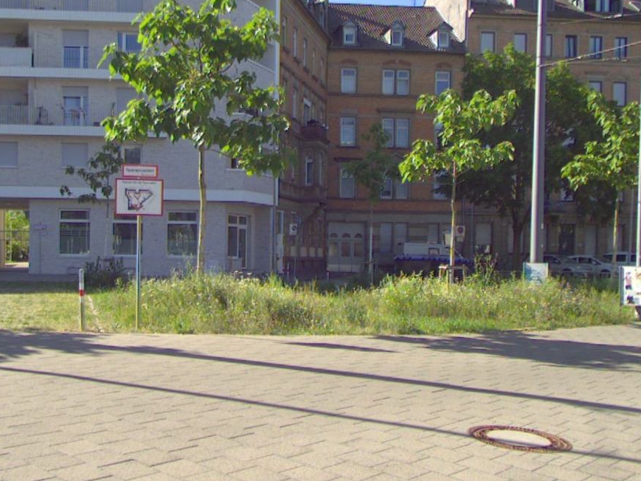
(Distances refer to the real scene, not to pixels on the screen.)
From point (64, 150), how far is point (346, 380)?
31101 millimetres

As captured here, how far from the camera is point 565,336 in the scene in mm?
13332

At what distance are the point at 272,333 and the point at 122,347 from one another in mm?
2823

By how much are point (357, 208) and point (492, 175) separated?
18.3 m

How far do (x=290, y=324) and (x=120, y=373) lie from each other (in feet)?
17.4

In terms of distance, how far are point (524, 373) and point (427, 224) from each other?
154ft

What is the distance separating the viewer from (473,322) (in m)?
14.0

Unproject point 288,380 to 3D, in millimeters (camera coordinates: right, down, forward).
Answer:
(-342, 1409, 7687)

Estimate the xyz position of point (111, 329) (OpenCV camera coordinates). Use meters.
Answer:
(-3.31, 1.35, 11.20)

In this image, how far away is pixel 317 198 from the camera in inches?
1835

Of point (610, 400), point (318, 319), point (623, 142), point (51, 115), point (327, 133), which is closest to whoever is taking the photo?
point (610, 400)

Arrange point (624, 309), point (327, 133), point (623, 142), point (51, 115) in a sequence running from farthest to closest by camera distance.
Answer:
point (327, 133) → point (51, 115) → point (623, 142) → point (624, 309)

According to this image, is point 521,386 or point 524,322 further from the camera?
point 524,322

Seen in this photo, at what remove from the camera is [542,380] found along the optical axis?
872 cm

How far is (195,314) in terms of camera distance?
1212cm

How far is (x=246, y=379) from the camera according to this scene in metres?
7.62

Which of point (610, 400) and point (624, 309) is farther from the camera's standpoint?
point (624, 309)

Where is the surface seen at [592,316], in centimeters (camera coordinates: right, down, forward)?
(561, 156, 1647)

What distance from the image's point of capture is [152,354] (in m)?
8.89

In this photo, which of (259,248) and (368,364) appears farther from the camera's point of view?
(259,248)

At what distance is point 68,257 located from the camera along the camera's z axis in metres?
35.8

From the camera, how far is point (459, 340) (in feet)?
39.0

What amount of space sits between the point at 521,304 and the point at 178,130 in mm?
8416
